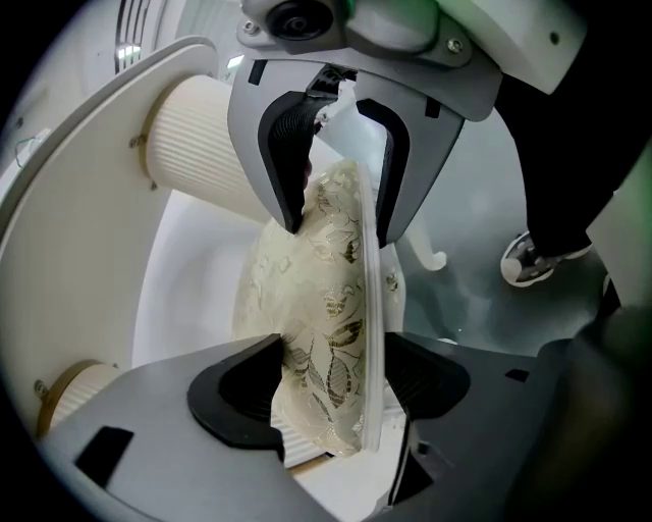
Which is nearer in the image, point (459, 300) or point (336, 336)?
point (336, 336)

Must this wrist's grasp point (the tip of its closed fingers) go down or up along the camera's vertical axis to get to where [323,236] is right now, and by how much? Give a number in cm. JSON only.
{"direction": "up", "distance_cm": 6.9}

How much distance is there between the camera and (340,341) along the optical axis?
0.246ft

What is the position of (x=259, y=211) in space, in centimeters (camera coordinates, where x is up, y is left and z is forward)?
(12.1, 18.0, 34.9)

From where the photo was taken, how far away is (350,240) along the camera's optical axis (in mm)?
92

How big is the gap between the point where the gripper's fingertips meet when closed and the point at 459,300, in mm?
399

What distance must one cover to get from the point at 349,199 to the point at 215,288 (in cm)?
64.0

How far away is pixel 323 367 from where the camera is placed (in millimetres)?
66

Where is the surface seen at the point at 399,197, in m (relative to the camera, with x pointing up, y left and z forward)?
(0.034, -0.036, 0.075)

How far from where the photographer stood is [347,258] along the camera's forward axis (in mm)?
87

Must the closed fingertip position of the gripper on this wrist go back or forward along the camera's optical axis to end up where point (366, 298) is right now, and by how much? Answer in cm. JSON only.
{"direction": "back", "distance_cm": 3.1}

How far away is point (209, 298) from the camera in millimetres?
489

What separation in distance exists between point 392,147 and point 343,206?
0.157 ft

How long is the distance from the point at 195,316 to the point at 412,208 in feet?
2.288

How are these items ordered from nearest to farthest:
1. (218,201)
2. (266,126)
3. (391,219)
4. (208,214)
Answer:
(266,126) → (391,219) → (218,201) → (208,214)

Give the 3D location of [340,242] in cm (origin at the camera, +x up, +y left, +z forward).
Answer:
(1.1, -0.5, 9.3)

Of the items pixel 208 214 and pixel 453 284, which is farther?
pixel 208 214

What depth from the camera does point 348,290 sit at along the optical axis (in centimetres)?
8.0

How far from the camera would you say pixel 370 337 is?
0.073 metres

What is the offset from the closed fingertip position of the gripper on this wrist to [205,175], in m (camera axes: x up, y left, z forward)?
(0.225, 0.266, 0.127)

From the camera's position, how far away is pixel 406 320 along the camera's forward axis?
16.84 inches

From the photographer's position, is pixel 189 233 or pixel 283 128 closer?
pixel 283 128

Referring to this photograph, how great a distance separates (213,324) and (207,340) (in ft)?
0.209

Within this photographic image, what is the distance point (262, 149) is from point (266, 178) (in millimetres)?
17

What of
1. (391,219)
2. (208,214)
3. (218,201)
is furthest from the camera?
(208,214)

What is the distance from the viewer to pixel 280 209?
0.094 meters
